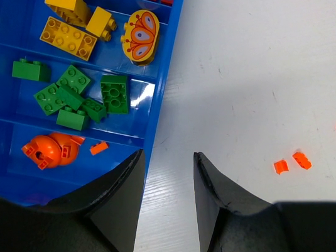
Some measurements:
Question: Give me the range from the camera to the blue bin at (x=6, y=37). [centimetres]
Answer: 28.4 cm

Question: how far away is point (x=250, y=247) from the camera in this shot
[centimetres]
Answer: 4.4 cm

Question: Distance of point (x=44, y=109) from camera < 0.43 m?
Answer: yes

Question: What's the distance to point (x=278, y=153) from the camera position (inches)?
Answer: 14.1 in

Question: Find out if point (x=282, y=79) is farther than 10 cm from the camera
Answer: yes

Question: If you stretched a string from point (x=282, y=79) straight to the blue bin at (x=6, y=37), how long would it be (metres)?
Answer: 0.357 m

